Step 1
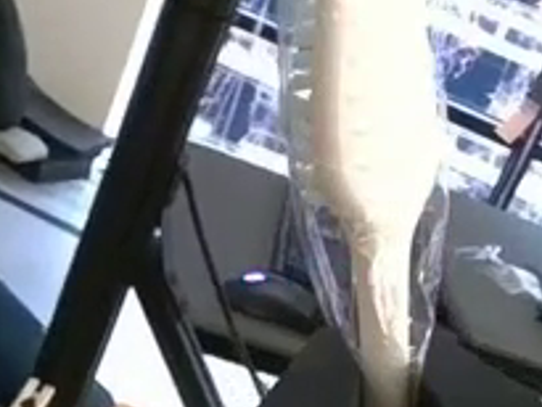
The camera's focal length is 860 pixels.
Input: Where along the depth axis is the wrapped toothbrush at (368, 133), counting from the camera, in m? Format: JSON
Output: {"result_m": 0.093}
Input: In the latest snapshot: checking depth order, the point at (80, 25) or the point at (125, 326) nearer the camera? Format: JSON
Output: {"result": "point at (125, 326)"}
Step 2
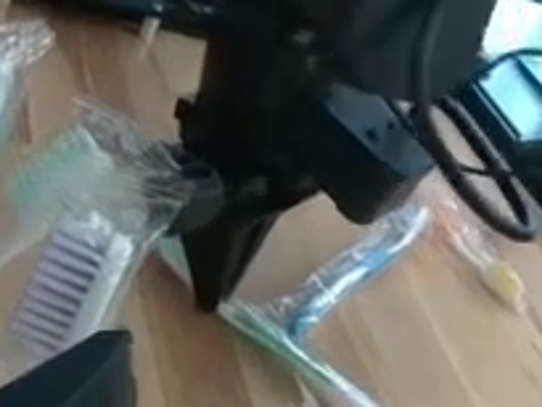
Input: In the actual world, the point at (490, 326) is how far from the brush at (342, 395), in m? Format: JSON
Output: {"result_m": 0.151}
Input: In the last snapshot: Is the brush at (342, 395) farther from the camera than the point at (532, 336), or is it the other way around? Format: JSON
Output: {"result": "point at (532, 336)"}
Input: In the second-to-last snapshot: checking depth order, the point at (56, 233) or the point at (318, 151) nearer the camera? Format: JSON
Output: {"result": "point at (318, 151)"}
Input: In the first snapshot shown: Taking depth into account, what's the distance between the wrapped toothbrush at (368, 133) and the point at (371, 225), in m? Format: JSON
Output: {"result_m": 0.010}
